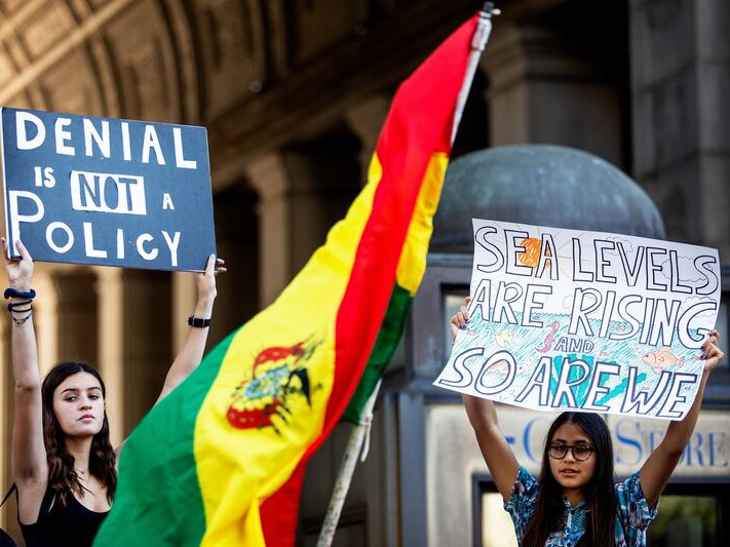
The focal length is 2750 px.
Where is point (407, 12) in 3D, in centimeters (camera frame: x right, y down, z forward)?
(51, -315, 3321)

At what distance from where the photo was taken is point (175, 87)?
43672 mm

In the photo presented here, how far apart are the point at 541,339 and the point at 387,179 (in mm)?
1352

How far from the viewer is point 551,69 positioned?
28.5 metres

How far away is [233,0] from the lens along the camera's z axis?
41.2 metres

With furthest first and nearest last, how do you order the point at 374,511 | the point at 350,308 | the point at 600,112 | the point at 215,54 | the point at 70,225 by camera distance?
1. the point at 215,54
2. the point at 600,112
3. the point at 374,511
4. the point at 70,225
5. the point at 350,308

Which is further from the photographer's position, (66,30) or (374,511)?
(66,30)

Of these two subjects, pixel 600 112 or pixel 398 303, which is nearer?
pixel 398 303

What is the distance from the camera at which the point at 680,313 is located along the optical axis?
375 inches

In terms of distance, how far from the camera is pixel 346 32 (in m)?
36.1

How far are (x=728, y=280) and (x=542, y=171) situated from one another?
1744mm

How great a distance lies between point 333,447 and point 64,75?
3335 centimetres

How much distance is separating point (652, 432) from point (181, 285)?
90.7ft

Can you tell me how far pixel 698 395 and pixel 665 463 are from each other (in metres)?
0.65

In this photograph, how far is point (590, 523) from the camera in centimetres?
827

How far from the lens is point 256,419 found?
8015 mm

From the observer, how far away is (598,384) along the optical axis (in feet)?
30.2

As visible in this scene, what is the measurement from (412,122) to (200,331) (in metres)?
1.70

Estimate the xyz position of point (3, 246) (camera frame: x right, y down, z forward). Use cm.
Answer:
(-117, -9, 891)

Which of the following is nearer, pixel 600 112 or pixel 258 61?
pixel 600 112

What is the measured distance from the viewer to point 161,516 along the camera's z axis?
26.9 feet

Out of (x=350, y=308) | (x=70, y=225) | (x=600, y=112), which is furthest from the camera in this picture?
(x=600, y=112)

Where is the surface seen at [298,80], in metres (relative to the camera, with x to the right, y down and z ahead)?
(-0.92, -2.67, 38.13)
